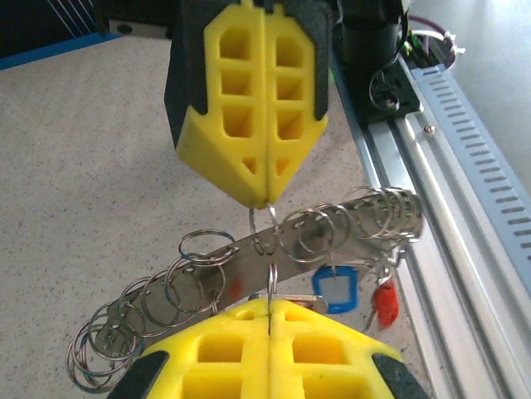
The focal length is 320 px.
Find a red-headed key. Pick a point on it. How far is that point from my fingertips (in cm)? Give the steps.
Where the fingertips would meet: pixel (269, 317), depth ≈ 9.3 cm
Red-headed key: pixel (383, 302), depth ≈ 24.9 cm
Forward = object depth - fingertip depth = 24.9 - 9.3 = 15.6 cm
Right of the fingertips ≈ 9.0 cm
Down from the fingertips ≈ 4.6 cm
Total distance = √(forward² + right² + down²) = √(15.6² + 9.0² + 4.6²) = 18.6 cm
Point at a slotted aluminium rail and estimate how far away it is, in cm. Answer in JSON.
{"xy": [473, 191], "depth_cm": 29.3}
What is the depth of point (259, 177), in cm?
10.8
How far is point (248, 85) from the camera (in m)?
0.10
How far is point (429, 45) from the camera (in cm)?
40.8
